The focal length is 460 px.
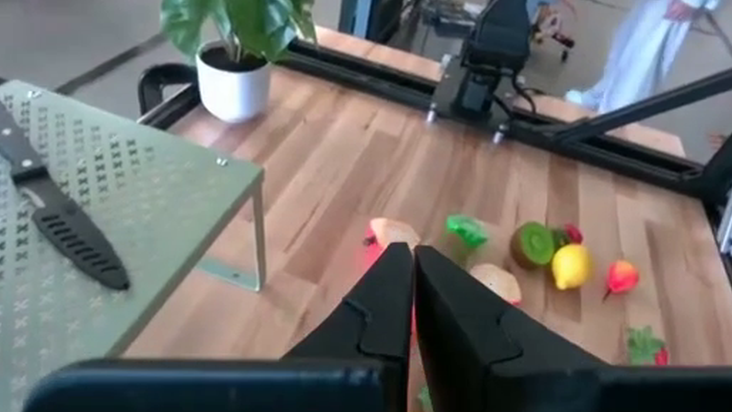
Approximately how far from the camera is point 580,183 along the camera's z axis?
2.191ft

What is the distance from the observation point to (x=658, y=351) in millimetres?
437

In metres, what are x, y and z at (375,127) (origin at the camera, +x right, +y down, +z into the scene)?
(0.014, -0.118, 0.689)

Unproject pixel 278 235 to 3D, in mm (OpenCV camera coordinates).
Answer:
(-96, 32, 506)

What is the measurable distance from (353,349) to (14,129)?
0.368m

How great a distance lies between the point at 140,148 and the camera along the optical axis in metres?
0.344

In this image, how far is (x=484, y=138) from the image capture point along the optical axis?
71.6 cm

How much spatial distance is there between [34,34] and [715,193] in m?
3.259

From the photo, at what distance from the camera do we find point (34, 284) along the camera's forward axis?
9.72 inches

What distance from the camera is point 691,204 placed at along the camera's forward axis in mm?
673

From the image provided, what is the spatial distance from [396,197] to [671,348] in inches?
13.26

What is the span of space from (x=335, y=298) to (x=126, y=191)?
0.730 feet

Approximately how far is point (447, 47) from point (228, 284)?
2529 millimetres

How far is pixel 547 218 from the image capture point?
1.956ft

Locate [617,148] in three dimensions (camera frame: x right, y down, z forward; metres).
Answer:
(0.394, -0.089, 0.714)

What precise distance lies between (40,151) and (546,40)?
3.761 meters

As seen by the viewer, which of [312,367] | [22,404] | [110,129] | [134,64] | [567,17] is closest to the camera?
[312,367]

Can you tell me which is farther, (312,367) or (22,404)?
(22,404)

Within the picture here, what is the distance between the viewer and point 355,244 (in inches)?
20.24

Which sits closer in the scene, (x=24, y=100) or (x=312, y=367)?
(x=312, y=367)

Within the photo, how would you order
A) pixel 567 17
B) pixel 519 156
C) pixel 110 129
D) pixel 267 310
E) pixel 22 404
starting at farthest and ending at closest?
pixel 567 17
pixel 519 156
pixel 267 310
pixel 110 129
pixel 22 404

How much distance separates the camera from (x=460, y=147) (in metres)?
0.685
